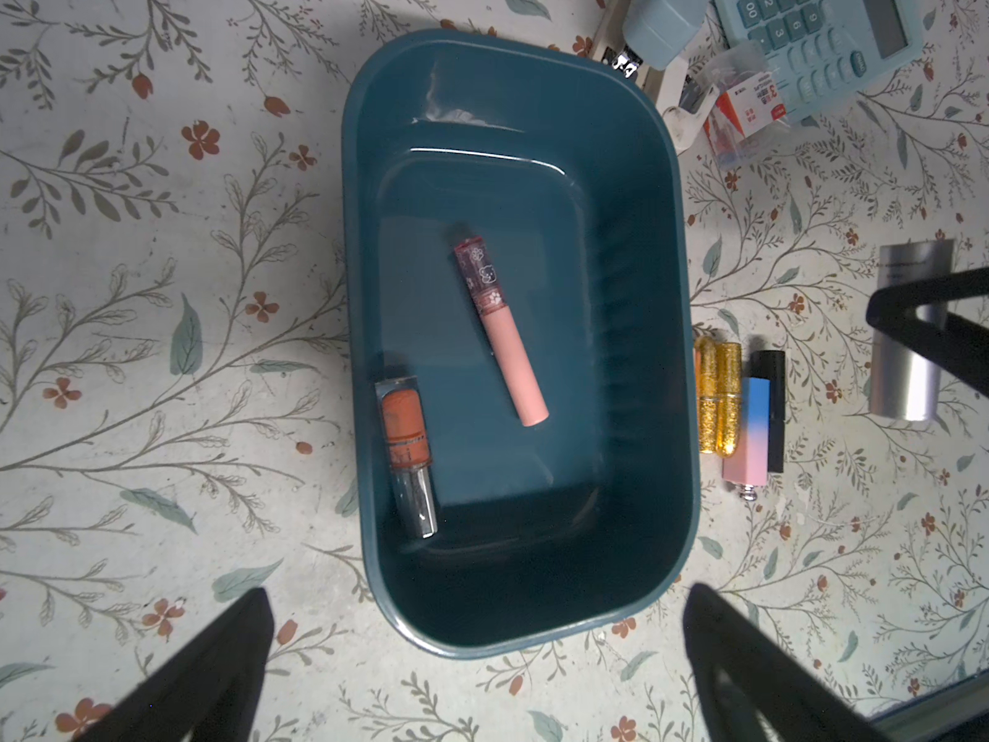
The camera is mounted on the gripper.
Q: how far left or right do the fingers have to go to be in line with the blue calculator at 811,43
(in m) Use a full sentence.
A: Compared with the fingertips, the blue calculator at 811,43 sits off to the side by 0.256 metres to the right.
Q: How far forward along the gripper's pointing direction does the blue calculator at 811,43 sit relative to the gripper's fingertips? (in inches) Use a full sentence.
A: The forward distance from the fingertips along the approach axis to the blue calculator at 811,43 is 12.7 inches.
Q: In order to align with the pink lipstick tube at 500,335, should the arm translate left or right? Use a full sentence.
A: To line up with the pink lipstick tube at 500,335, the gripper must shift right.
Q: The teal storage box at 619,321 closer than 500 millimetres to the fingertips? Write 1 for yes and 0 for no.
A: 1
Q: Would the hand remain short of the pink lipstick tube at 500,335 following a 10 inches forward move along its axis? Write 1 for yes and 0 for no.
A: 0
